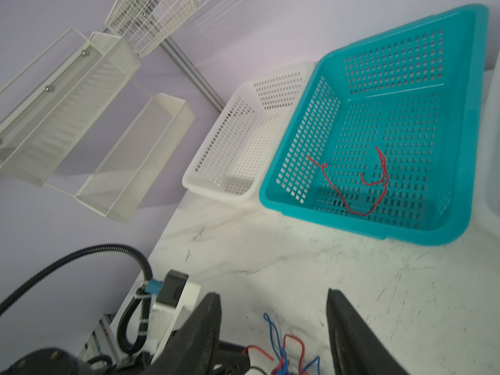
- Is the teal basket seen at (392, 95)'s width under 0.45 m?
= yes
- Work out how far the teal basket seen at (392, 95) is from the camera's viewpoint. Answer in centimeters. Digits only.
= 43.0
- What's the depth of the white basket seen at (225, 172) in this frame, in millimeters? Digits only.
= 599
